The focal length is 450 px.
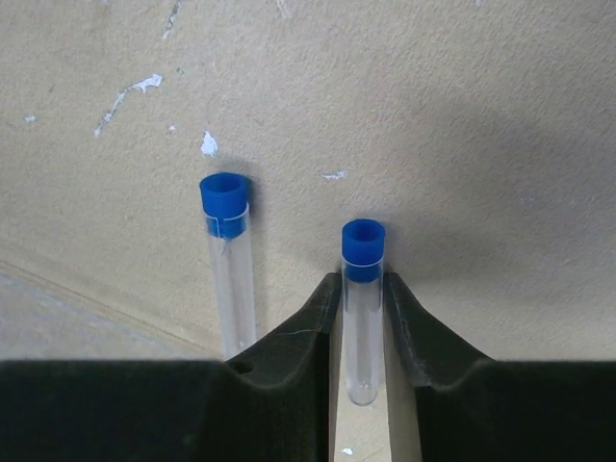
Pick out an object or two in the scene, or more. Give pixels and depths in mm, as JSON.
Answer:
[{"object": "blue-capped thin tube", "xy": [362, 264], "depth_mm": 134}]

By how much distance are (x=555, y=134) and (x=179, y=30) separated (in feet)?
0.321

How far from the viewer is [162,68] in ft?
0.405

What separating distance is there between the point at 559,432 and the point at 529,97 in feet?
0.315

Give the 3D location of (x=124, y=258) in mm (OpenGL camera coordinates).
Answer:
(-64, -10, -169)

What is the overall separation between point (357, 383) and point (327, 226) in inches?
2.79

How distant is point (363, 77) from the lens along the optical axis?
0.367ft

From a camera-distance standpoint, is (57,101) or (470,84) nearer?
(470,84)

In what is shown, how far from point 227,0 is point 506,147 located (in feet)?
0.255

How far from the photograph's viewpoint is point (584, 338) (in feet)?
0.476

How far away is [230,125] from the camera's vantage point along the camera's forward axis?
0.129 m

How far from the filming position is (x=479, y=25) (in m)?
0.099

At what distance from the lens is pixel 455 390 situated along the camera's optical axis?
41 mm

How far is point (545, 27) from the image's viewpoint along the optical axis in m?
0.095

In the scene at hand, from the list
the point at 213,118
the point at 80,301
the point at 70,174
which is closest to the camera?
the point at 213,118

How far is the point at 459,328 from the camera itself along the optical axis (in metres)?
0.154

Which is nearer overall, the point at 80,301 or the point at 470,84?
the point at 470,84

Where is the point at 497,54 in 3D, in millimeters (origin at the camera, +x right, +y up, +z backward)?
(45, 41, -101)
